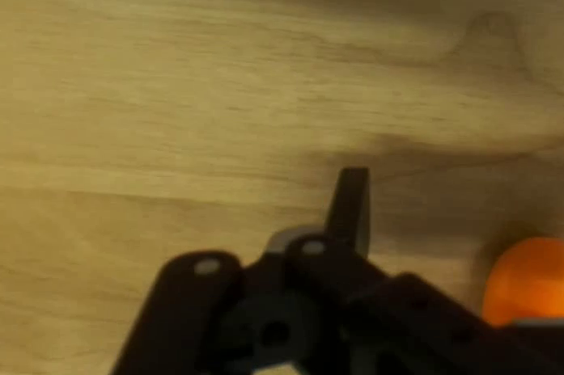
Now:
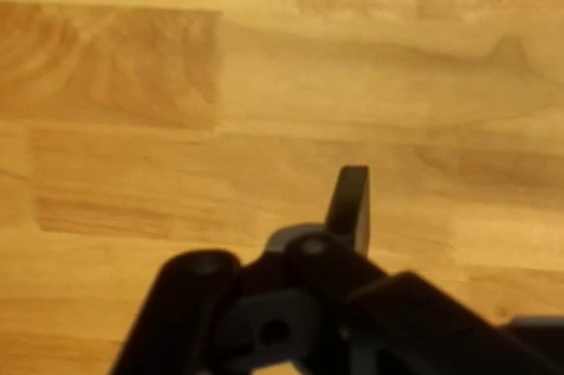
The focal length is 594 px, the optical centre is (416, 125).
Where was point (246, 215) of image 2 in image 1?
[23, 323]
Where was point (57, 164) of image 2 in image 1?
out of view
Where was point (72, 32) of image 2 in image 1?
out of view
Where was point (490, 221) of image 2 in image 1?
hidden
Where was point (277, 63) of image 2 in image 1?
[52, 58]
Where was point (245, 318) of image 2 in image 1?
on the gripper
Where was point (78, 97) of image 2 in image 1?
out of view
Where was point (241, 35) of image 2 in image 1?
out of view
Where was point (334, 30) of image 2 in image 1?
out of view
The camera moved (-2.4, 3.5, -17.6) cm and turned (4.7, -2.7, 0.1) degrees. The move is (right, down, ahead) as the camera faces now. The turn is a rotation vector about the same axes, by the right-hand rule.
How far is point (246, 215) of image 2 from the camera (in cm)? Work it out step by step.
Match in image 1: (23, 323)
Lens distortion: small
Without the rotation = (23, 323) rotated by (-4.7, 2.7, -0.1) degrees = (51, 373)
Disparity in x = 51 - 246 = -195 px
Pixels from centre = 51 - 416 = -365 px
Depth = (focal length * move right - pixels from centre * move ahead) / disparity = (594 * (-2.4) - (-365) * (-17.6)) / (-195) = (-1425.6 - 6424) / (-195) = -7849.6 / (-195) = 40.3 cm
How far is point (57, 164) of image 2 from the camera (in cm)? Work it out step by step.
Match in image 1: out of view, so can't triangulate
Estimated depth: about 41.2 cm
